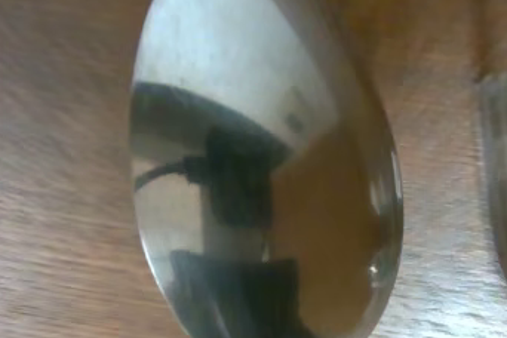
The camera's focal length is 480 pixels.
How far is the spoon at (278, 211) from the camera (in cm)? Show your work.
Actual span: about 5.5 cm
Opposite edges: (138, 221), (400, 203)
Span in pixels = sqrt((400 - 138)^2 + (221 - 203)^2) = 263 px
Depth = focal length * actual span / span in pixels = 480 * 5.5 / 263 = 10.0 cm
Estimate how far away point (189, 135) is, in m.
0.093
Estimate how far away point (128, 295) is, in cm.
11.5
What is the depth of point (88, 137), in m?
0.101
